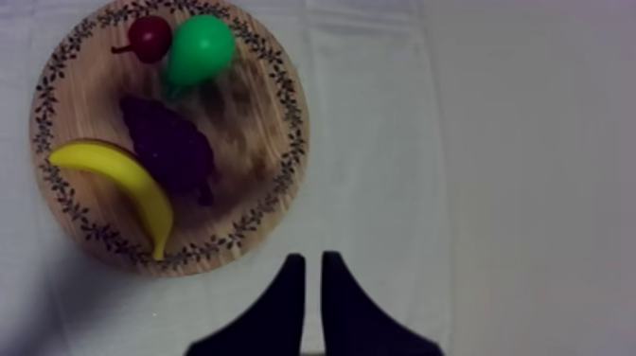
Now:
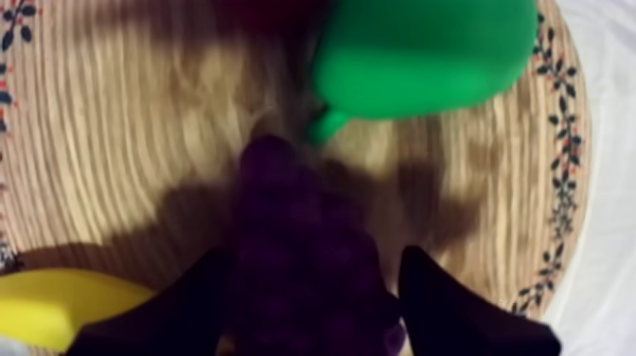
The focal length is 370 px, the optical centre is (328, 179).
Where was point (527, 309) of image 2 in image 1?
[292, 164]
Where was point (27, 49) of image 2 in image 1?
[61, 81]
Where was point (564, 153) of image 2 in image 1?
[283, 88]
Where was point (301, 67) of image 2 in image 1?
[163, 77]
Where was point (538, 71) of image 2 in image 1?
[259, 57]
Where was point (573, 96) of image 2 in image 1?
[281, 63]
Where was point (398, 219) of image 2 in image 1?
[209, 126]
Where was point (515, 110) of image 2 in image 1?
[251, 75]
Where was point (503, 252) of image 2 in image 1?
[264, 136]
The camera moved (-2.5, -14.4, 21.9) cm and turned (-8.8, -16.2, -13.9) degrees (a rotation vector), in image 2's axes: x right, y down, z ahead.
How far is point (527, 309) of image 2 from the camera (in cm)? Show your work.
In image 1: (292, 164)
Lens distortion: too large to triangulate
Estimated depth ≈ 17.3 cm
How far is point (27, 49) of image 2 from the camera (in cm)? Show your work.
In image 1: (61, 81)
Lens distortion: too large to triangulate
Estimated depth ≈ 10.1 cm
